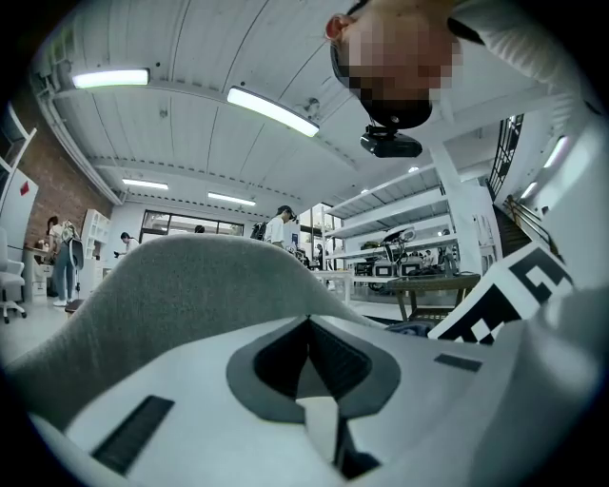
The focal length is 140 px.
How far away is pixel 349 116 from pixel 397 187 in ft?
4.211

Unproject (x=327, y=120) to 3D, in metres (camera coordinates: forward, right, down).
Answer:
(1.769, 0.351, -1.867)

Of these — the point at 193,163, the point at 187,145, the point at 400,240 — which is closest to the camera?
the point at 400,240

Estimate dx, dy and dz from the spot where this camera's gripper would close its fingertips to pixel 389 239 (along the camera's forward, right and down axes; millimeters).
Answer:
(1597, 1098, -103)

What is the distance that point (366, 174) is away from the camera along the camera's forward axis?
2.778 m

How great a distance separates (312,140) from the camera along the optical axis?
1.991 metres

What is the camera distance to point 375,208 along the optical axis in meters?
2.485

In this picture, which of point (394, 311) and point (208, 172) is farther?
point (208, 172)

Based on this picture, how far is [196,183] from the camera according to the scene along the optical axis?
9.912ft

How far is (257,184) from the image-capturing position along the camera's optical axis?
3366mm

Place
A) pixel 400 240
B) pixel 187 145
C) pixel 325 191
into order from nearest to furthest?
pixel 400 240 → pixel 187 145 → pixel 325 191

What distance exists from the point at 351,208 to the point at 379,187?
0.736 metres

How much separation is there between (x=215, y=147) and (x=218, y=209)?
9.298 ft

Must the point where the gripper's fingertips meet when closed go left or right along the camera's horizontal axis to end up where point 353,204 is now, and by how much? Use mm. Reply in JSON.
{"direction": "right", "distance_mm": 821}

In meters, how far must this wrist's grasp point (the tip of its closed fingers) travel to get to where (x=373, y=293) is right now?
3.410

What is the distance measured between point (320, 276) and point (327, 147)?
212.8 cm

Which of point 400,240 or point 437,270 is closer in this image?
point 437,270

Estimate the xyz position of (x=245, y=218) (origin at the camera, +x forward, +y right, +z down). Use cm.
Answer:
(512.5, -220.5, -93.3)

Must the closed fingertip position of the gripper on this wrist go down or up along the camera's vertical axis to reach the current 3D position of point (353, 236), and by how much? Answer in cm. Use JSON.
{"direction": "up", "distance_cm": 18.5}

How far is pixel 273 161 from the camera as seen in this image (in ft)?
8.669

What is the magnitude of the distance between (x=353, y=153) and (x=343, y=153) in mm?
188

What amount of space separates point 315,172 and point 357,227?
171.1cm

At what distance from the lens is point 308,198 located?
13.830 feet

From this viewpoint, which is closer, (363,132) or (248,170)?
(363,132)

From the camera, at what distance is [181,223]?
381.5 cm

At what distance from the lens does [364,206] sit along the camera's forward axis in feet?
7.954

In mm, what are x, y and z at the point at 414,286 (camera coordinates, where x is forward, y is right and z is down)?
(797, 730, 292)
